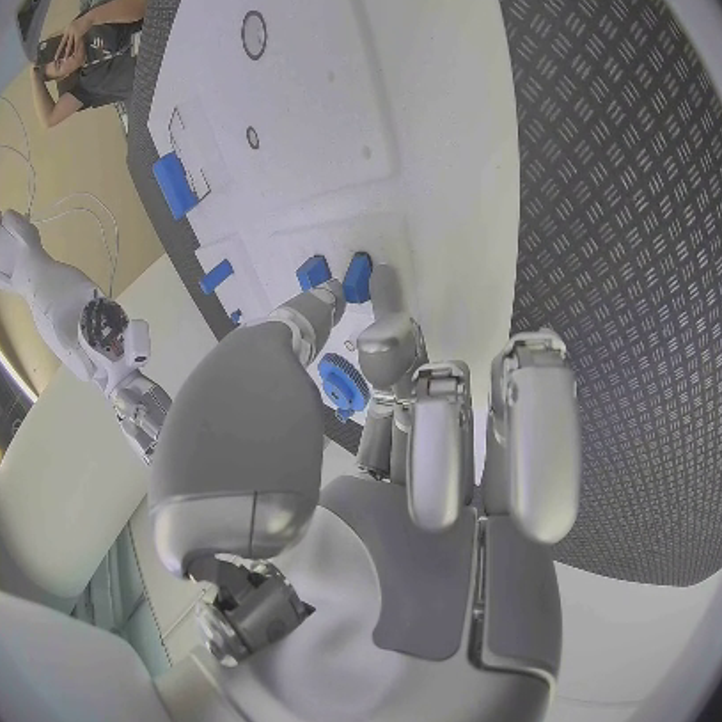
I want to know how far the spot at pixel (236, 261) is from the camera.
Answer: approximately 21.8 centimetres
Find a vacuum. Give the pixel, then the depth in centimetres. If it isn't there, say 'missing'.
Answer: missing
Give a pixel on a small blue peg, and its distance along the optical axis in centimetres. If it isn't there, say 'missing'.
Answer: (359, 277), 12.0 centimetres
